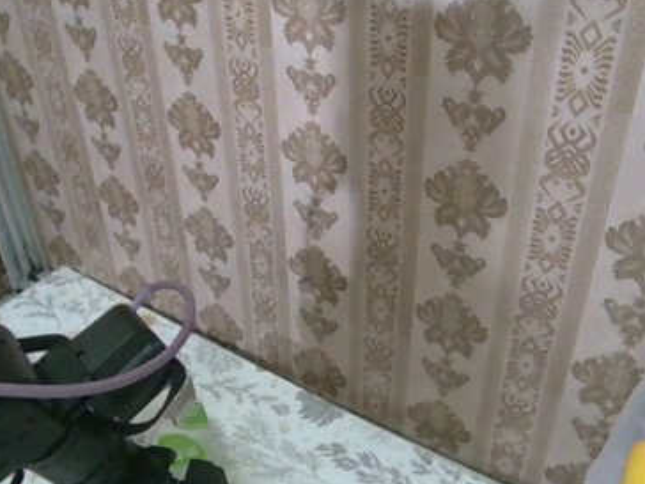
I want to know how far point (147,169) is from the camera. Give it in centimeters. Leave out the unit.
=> 76.0
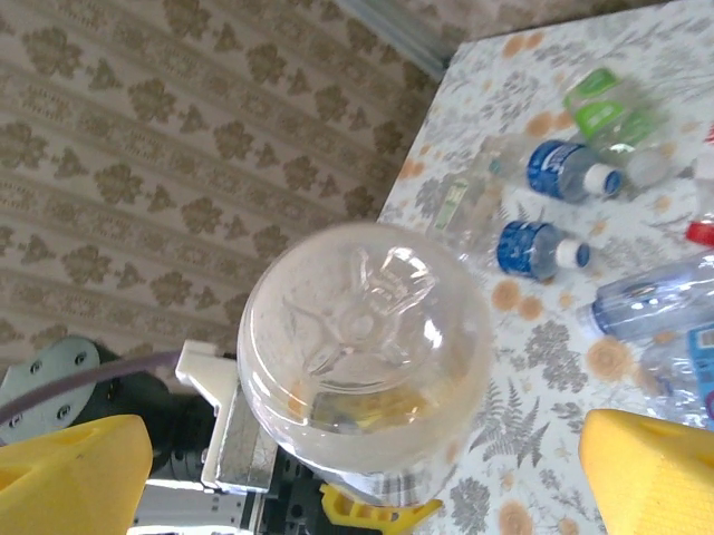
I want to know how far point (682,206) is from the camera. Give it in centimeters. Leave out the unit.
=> 41.1
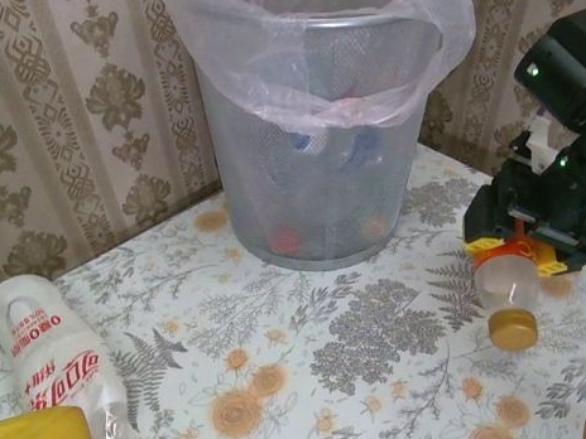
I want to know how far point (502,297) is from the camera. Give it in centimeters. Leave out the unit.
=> 41.4
